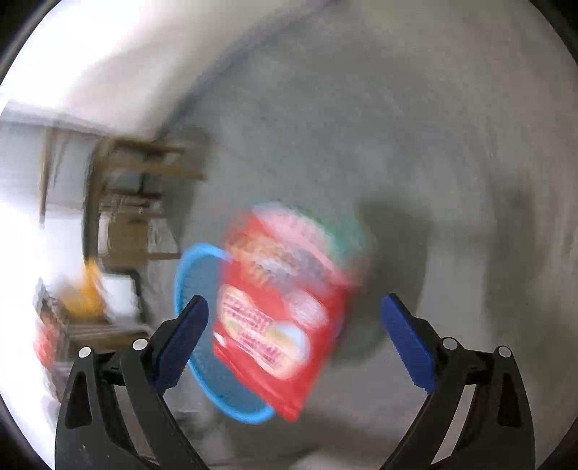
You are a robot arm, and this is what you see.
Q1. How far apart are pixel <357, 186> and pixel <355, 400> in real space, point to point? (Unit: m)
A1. 0.431 m

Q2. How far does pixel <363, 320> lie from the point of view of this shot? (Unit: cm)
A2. 37.1 cm

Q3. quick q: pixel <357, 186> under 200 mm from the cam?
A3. Nope

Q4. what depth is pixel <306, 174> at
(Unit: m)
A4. 0.446 m

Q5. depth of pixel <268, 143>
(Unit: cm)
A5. 52.3 cm

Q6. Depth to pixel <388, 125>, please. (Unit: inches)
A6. 13.3 in

